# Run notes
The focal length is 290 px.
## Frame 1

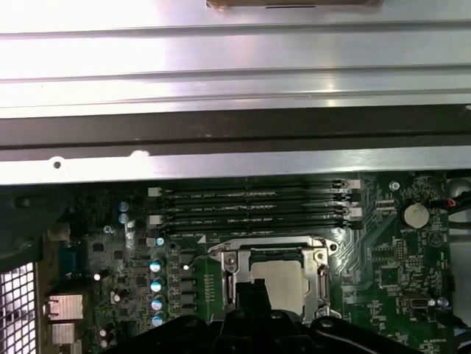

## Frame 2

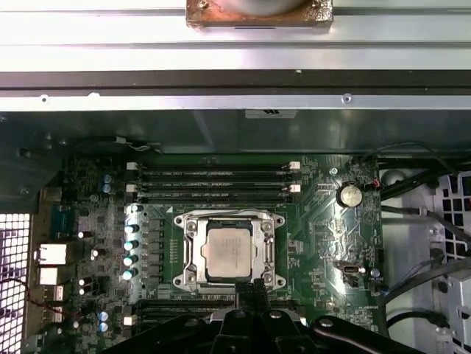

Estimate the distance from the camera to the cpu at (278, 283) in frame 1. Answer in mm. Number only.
221
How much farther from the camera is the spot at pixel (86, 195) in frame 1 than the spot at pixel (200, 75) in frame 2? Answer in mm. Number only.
96
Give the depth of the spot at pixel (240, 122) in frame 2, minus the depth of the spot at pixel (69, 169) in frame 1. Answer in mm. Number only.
104
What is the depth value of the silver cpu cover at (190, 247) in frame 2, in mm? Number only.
266
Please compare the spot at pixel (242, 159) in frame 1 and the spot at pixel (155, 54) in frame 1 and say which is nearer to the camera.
spot at pixel (242, 159) in frame 1
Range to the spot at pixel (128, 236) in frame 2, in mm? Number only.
272
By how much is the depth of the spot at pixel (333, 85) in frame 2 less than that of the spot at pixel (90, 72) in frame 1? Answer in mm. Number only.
122
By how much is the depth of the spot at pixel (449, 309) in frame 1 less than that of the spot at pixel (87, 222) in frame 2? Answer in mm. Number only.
43
